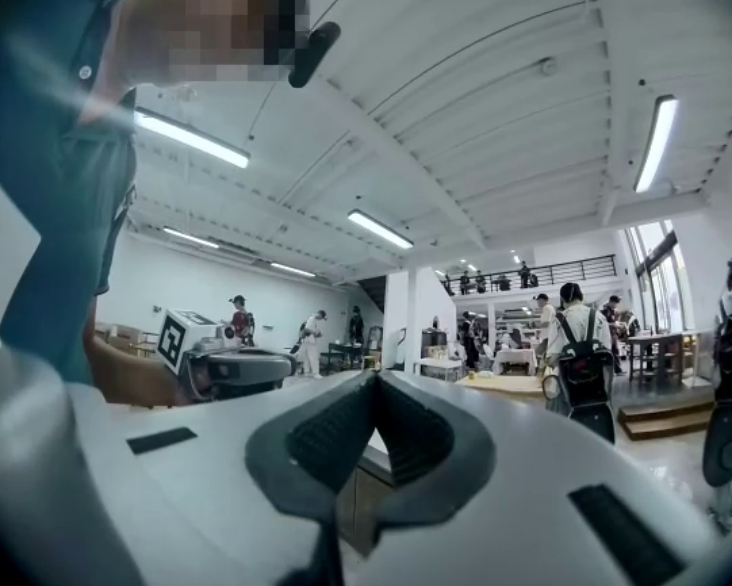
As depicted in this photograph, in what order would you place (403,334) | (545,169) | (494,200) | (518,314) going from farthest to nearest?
1. (518,314)
2. (403,334)
3. (494,200)
4. (545,169)

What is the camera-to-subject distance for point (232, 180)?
216.9cm

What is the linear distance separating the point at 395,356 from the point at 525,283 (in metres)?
4.51

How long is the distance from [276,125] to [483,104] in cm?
170.2

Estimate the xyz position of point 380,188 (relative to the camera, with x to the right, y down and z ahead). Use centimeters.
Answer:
(16.3, -121.3, 219.3)

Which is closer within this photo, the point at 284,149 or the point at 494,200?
the point at 284,149

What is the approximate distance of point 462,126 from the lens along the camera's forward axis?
122.7 cm

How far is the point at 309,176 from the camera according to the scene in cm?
207.2

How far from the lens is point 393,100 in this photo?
1120 millimetres

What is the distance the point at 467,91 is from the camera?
925 millimetres

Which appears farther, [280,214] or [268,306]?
[268,306]

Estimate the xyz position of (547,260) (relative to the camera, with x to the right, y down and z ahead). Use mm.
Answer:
(6022, -967, 5303)

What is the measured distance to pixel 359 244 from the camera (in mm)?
3739

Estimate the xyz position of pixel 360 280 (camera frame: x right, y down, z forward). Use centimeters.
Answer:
(-14.4, -31.4, 530.9)

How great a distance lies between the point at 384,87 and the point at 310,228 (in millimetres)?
2334

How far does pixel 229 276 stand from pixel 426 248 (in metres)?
4.57

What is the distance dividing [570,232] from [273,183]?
4062mm

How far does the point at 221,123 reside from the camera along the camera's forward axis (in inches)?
51.19

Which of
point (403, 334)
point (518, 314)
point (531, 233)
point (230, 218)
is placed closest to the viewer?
point (531, 233)

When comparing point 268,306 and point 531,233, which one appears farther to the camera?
point 268,306

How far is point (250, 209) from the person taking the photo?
2859 mm

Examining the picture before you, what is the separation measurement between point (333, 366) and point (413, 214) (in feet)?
13.93

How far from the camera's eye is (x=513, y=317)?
5.48 metres
